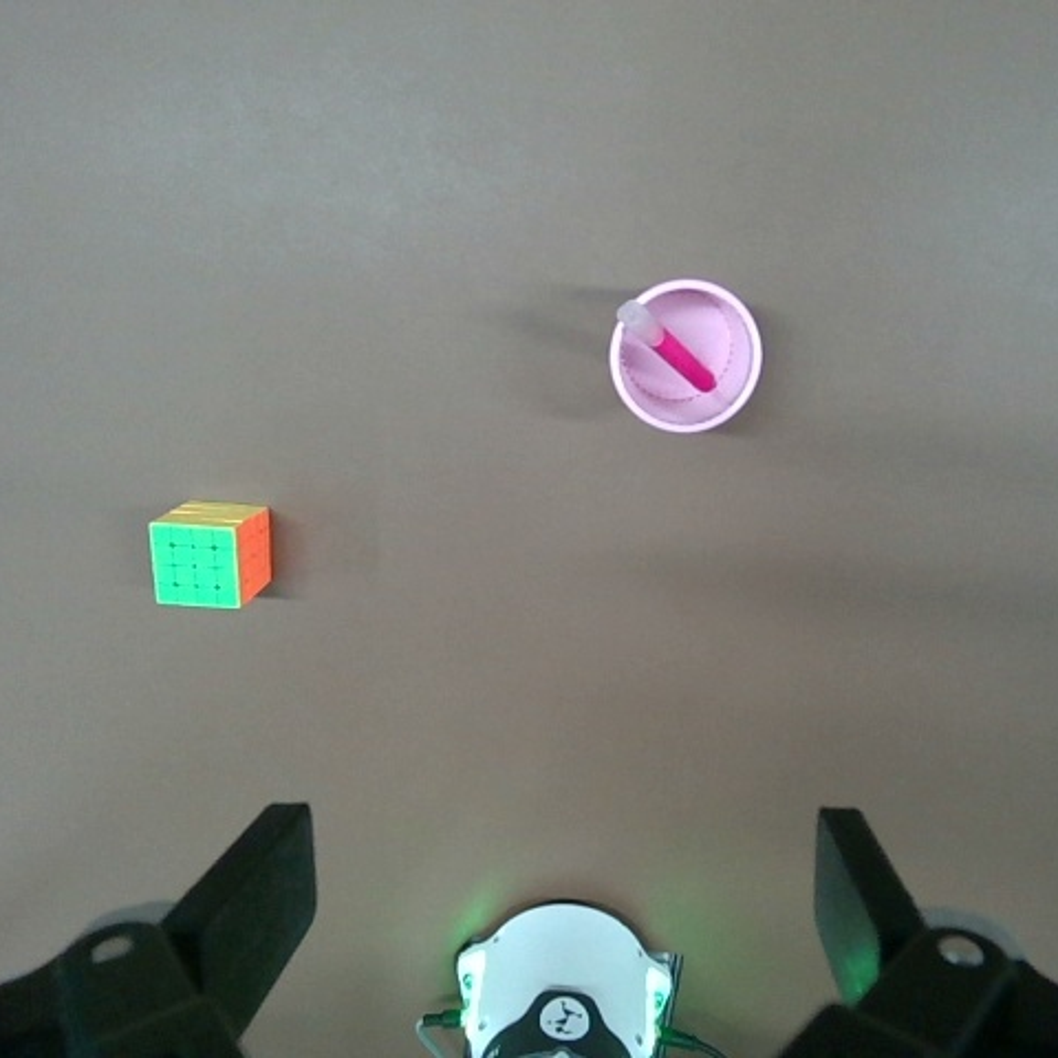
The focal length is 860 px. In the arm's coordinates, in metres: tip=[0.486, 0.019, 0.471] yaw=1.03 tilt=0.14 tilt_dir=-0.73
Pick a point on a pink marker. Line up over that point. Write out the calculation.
Pink marker: pixel (635, 314)
Going straight down, the gripper lands at: (620, 480)
Gap right in the image ≈ 0.015 m
Gap up in the image ≈ 0.114 m
Image right, in the arm's axes = (cos(yaw), sin(yaw)) = (cos(1.03), sin(1.03)) = (0.515, 0.857)
Image up, in the arm's axes = (-sin(yaw), cos(yaw)) = (-0.857, 0.515)
Move = gap right × image right + gap up × image up = 0.015 × (0.515, 0.857) + 0.114 × (-0.857, 0.515) = (-0.090, 0.072) m
New position = tip + move = (0.486, 0.019) + (-0.090, 0.072) = (0.396, 0.091) m
Distance to move = √((-0.090)² + 0.072²) = 0.115 m
Lined up already (within 0.02 m)? 0.115 ≥ 0.02, so no
